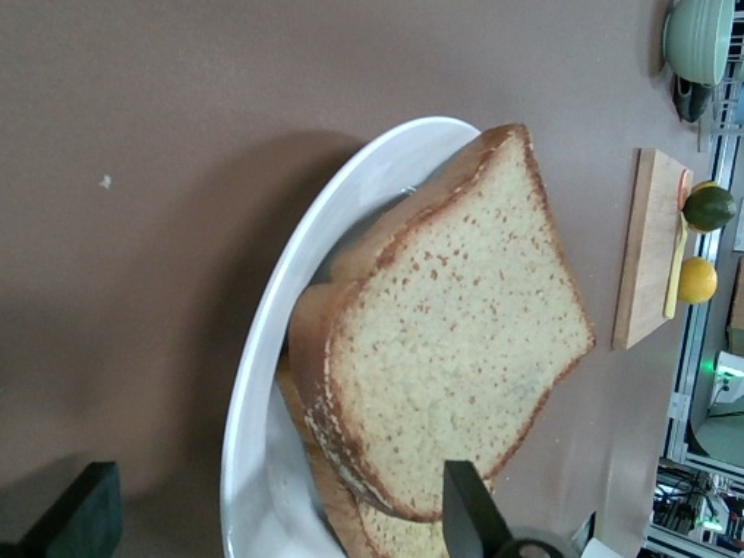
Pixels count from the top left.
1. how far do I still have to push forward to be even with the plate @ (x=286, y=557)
0.032 meters
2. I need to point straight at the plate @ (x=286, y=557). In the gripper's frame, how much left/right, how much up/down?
0.001 meters left, then 0.046 meters down
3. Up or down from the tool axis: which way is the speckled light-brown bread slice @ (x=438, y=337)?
up
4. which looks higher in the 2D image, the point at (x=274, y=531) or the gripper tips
the gripper tips
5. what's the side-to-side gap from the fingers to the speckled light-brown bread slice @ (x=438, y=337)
0.053 meters right
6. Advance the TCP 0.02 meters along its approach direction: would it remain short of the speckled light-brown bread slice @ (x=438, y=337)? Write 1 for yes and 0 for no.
1
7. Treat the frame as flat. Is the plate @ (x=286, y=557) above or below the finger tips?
below
